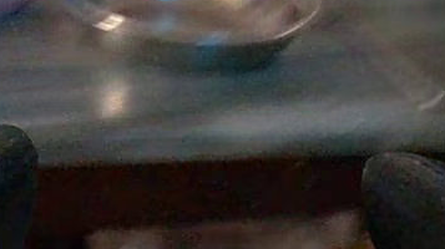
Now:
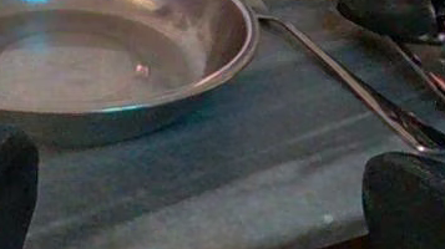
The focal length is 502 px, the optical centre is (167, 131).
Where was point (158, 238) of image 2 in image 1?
[236, 121]
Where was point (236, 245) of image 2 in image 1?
[285, 132]
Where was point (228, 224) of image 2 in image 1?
[282, 121]
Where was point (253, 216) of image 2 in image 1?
[299, 119]
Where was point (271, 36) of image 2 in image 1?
[331, 32]
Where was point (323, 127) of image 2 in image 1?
[358, 84]
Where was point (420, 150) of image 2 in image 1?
[428, 102]
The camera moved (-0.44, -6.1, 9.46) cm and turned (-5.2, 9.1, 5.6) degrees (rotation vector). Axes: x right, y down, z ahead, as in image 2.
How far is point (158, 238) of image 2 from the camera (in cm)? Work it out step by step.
Match in image 1: (236, 121)
Lens distortion: small
With the camera's turn undone = (236, 121) rotated by (5.2, -9.1, -5.6) degrees = (153, 73)
Disparity in y = 73 - 238 = -165 px
Pixels from centre = 73 - 131 = -58 px
Depth = (focal length * move down - pixels from centre * move ahead) / disparity = (502 * (-6.1) - (-58) * 9.46) / (-165) = (-3062.2 - (-548.68)) / (-165) = -2513.52 / (-165) = 15.2 cm
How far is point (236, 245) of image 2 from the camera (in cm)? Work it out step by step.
Match in image 1: (285, 132)
Lens distortion: small
With the camera's turn undone = (285, 132) rotated by (5.2, -9.1, -5.6) degrees = (201, 79)
Disparity in y = 79 - 245 = -166 px
Pixels from centre = 79 - 131 = -52 px
Depth = (focal length * move down - pixels from centre * move ahead) / disparity = (502 * (-6.1) - (-52) * 9.46) / (-166) = (-3062.2 - (-491.92)) / (-166) = -2570.28 / (-166) = 15.5 cm
